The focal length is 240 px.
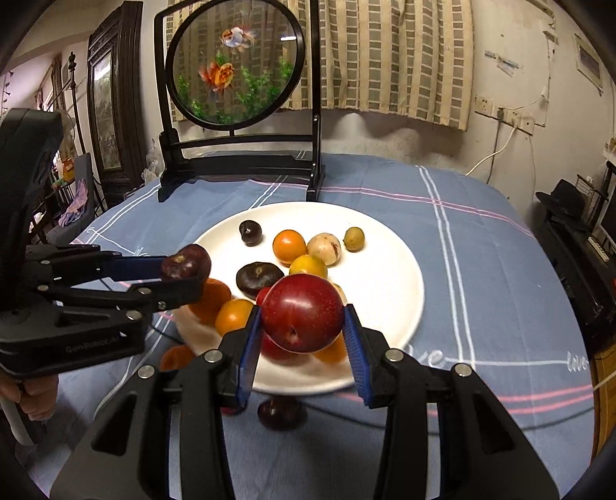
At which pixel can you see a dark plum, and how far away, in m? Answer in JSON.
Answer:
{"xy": [279, 414], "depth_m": 0.133}

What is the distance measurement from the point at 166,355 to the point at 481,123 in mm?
1188

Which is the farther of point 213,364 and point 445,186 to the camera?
point 445,186

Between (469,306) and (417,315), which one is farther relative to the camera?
(469,306)

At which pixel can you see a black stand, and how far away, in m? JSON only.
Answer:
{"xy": [237, 65], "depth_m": 0.319}

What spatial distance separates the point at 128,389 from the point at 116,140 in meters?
1.702

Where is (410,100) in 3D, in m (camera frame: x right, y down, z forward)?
(0.377, -0.540, 0.661)

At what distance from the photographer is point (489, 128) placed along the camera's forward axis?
676 mm

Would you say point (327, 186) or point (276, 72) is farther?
point (327, 186)

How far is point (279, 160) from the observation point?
429mm

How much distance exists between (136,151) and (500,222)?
174.5cm

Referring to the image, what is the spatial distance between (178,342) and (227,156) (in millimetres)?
387

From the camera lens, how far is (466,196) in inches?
14.93

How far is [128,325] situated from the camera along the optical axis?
7.2 cm

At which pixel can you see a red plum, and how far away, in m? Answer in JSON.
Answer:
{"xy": [303, 317], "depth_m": 0.101}

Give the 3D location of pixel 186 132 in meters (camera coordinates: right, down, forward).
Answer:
(-0.697, -0.696, 1.139)

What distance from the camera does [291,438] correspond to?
133 mm

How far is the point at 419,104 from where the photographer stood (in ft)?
2.101

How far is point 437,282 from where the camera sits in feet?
0.780

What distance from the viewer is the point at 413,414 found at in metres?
0.048
